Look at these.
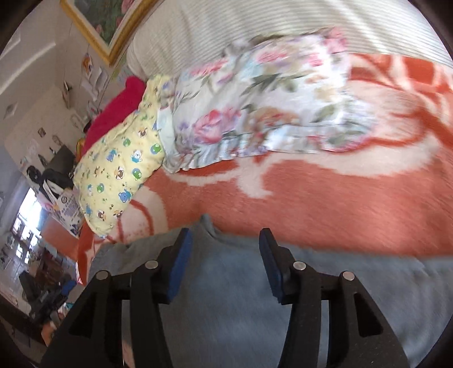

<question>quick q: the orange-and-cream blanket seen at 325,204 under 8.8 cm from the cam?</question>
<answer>No</answer>
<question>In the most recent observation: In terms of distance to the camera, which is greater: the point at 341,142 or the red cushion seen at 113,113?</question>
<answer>red cushion seen at 113,113</answer>
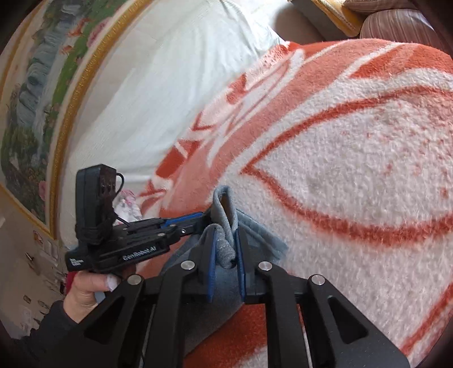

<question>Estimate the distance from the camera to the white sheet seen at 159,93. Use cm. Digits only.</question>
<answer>47.7</answer>
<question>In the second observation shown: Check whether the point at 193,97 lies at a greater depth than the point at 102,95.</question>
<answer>No</answer>
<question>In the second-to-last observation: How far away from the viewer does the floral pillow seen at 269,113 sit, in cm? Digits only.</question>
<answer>25.1</answer>
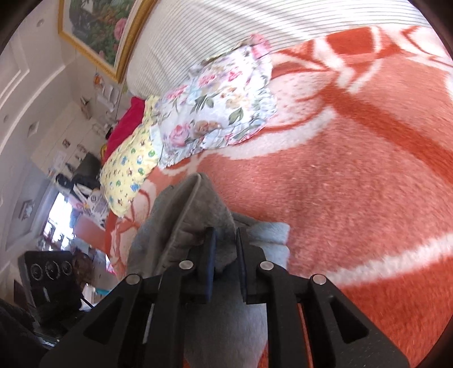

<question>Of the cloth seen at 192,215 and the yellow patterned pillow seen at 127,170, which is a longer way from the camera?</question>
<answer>yellow patterned pillow</answer>
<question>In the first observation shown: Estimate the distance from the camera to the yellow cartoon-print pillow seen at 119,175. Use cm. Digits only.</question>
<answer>37.6</answer>
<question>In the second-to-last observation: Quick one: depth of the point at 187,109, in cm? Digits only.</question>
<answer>50.4</answer>
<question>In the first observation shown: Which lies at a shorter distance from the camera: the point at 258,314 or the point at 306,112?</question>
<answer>point at 258,314</answer>
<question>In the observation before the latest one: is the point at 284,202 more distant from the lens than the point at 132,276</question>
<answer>Yes</answer>
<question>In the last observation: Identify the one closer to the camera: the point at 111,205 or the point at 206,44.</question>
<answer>point at 206,44</answer>
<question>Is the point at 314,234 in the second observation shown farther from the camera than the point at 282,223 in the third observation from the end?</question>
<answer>No</answer>
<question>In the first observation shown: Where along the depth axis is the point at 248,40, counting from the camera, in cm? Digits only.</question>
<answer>29.9</answer>
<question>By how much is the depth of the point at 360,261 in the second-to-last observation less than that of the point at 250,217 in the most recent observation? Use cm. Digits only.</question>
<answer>12.8</answer>
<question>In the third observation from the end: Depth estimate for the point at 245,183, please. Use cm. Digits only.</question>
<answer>26.1</answer>
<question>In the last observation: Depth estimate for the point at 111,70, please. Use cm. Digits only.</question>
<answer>91.8</answer>
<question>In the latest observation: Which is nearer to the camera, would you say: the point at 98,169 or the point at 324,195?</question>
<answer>point at 324,195</answer>
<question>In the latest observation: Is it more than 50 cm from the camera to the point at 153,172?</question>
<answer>Yes</answer>
